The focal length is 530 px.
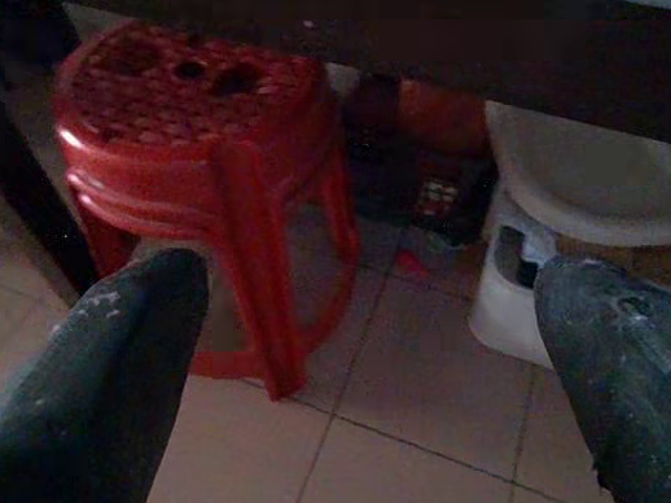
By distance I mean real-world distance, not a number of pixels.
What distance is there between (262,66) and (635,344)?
53.5cm

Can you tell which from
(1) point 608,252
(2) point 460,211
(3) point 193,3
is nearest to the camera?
(3) point 193,3

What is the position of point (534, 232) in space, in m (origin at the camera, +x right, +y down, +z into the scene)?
(0.256, -0.024, 0.679)

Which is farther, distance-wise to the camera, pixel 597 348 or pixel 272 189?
pixel 272 189

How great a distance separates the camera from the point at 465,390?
835 millimetres

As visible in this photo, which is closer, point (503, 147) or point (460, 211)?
point (503, 147)

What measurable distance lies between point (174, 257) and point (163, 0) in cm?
25.7

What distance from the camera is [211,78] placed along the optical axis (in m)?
0.543

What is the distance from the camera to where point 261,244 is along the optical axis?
56.7 cm

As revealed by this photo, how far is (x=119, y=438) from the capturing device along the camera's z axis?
66 millimetres

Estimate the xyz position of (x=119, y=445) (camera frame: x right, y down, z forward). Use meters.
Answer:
(-0.027, 0.024, 0.066)

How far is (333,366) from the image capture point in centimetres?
85.7

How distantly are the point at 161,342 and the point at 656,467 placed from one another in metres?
0.068

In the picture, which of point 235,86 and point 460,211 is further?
point 460,211

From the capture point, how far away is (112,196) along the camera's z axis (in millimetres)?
514

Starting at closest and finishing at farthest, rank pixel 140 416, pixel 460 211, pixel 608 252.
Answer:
1. pixel 140 416
2. pixel 608 252
3. pixel 460 211

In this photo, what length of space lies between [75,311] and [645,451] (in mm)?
78

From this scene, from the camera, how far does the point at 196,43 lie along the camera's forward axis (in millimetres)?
575

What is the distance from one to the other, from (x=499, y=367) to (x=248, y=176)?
556mm

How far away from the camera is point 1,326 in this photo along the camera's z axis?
0.895 metres

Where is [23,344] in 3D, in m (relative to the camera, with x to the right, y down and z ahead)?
(-0.519, 0.154, 0.878)

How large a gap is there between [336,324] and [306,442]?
0.182m

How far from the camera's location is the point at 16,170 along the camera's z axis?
23.83 inches
